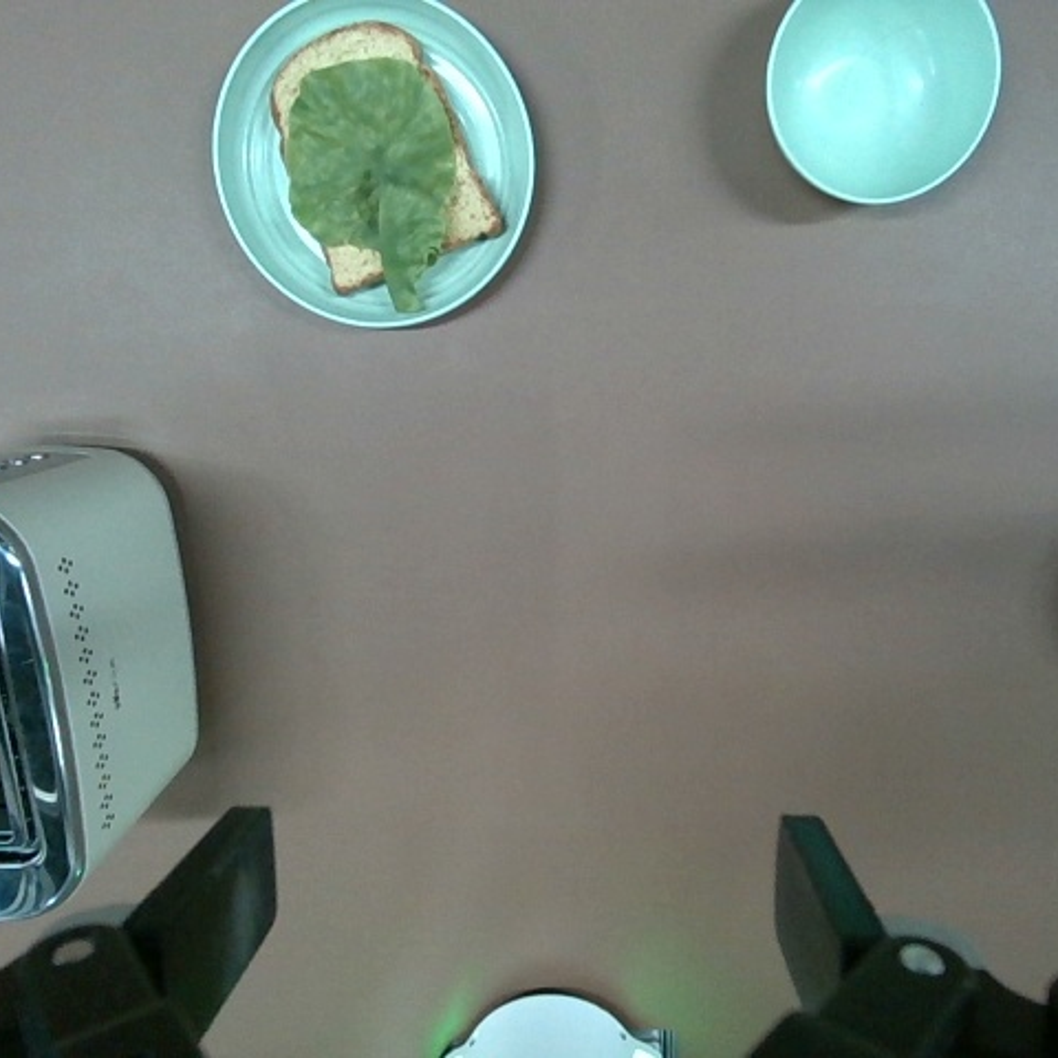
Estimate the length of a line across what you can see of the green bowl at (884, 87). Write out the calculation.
True size ~ 13.0 cm
Edge pixels: (768, 102), (995, 102)
Apparent size = 995 - 768 = 227 px
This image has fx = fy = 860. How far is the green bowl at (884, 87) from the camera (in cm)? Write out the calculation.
Depth = focal length * true size / apparent size = 860 * 13.0 / 227 = 49.3 cm
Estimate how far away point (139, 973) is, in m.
0.101
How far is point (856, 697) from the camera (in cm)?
64.0
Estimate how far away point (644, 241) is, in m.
0.558
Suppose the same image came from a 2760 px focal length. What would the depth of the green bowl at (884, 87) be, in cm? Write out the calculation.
Depth = focal length * true size / apparent size = 2760 * 13.0 / 227 = 158.1 cm
